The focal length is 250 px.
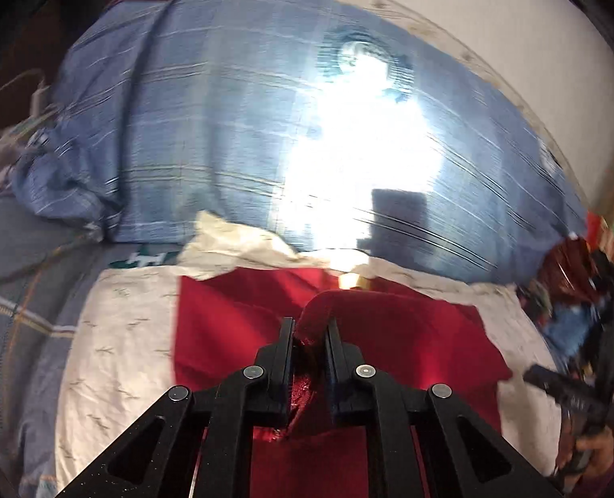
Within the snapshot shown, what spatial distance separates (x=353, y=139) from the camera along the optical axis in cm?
33.4

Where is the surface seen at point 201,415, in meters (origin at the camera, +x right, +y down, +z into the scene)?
(-0.033, 0.051, 0.060)

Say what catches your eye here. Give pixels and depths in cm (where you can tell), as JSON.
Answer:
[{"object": "big blue plaid pillow", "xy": [224, 127], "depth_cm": 29.5}, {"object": "cream leaf-print pillow", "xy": [119, 347], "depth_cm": 17.3}, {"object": "red garment", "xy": [405, 339]}]

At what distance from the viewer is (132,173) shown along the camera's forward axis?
0.927 feet

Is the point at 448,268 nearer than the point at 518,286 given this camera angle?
Yes

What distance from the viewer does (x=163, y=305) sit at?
0.735 feet

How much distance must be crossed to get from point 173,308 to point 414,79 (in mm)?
471

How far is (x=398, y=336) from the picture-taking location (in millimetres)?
147

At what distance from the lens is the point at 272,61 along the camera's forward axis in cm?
27.6

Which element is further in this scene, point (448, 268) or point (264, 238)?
point (448, 268)

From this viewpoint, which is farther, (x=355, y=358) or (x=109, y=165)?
(x=109, y=165)

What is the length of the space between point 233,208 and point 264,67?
21.0 centimetres

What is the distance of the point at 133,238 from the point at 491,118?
0.681 m

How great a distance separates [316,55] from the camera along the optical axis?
0.281 meters

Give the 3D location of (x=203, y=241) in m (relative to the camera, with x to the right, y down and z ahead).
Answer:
(-0.145, -0.012, 0.332)

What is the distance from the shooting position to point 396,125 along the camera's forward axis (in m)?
0.336

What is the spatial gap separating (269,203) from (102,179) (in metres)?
0.252

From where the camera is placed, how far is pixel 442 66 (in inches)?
12.13
